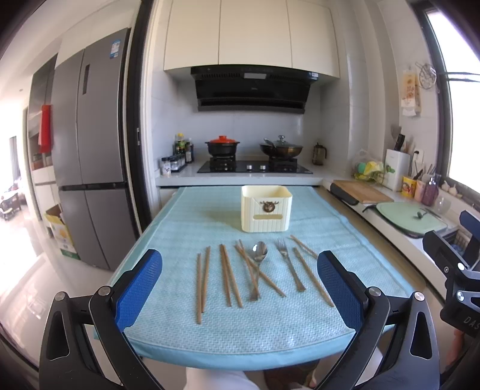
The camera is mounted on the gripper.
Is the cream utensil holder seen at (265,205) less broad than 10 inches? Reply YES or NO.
YES

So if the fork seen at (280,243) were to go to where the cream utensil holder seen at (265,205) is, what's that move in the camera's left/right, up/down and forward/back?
1.8 inches left, 4.6 inches up, 0.9 inches forward

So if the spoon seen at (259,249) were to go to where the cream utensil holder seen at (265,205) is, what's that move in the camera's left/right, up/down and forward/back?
1.1 inches right, 4.7 inches up, 3.2 inches forward

